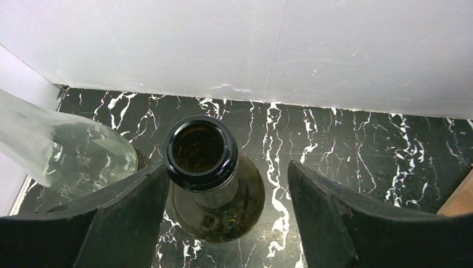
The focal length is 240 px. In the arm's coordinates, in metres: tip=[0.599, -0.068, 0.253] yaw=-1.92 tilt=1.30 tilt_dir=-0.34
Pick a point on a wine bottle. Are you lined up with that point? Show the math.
Wine bottle: pixel (76, 156)
Going straight down, the gripper lands at: (228, 165)
Error right in the picture ~ -0.130 m
Error up in the picture ~ 0.022 m
Picture right, in the arm's axes = (cos(yaw), sin(yaw)) = (cos(-1.92), sin(-1.92)) = (-0.342, -0.940)
Picture up, in the arm's axes = (-sin(yaw), cos(yaw)) = (0.940, -0.342)
Move = error right * picture right + error up * picture up = -0.130 * (-0.342, -0.940) + 0.022 * (0.940, -0.342) = (0.065, 0.115) m
Goal = tip + move = (0.599, -0.068) + (0.065, 0.115) = (0.664, 0.047) m
Length of the move = sqrt(0.065**2 + 0.115**2) = 0.132 m
Lined up (within 0.02 m)? 0.132 >= 0.02, so no
